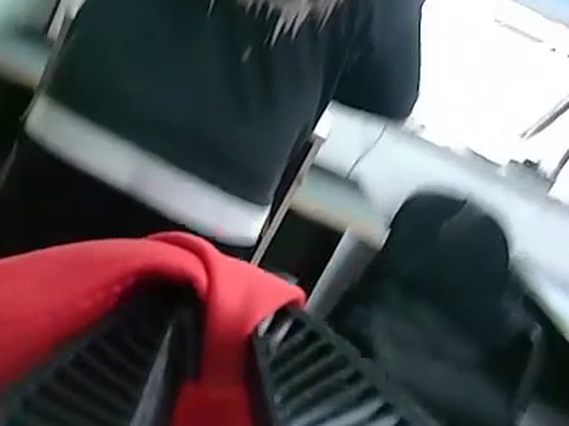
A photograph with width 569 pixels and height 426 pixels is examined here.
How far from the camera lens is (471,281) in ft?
6.455

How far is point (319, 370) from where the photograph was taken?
0.105m

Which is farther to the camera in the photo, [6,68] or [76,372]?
[6,68]

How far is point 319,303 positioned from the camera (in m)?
2.101

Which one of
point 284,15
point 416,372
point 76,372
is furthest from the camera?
point 416,372

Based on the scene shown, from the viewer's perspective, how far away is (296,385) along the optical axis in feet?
0.332

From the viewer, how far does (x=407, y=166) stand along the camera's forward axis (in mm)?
2408

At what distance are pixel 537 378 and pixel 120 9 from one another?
1.518 metres

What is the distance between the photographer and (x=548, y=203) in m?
2.445

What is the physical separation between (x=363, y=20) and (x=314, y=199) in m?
0.833

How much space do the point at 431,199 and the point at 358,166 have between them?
0.401m

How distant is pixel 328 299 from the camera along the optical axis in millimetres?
2100

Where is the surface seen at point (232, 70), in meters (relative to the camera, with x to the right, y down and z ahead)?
(-0.069, -0.192, 0.910)

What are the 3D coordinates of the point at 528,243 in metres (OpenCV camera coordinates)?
(0.869, 0.107, 2.490)

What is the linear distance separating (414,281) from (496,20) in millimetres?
939

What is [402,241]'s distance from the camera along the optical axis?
2.032 metres

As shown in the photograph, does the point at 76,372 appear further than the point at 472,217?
No

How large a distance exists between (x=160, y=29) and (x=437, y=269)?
130.0 centimetres

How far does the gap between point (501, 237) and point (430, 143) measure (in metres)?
0.503

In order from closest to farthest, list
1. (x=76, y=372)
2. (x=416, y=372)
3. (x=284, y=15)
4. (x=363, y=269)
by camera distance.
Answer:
(x=76, y=372) → (x=284, y=15) → (x=416, y=372) → (x=363, y=269)

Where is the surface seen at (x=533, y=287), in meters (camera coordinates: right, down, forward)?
(0.732, 0.218, 2.066)

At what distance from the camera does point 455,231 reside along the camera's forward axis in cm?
200.4

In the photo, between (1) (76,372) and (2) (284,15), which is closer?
(1) (76,372)
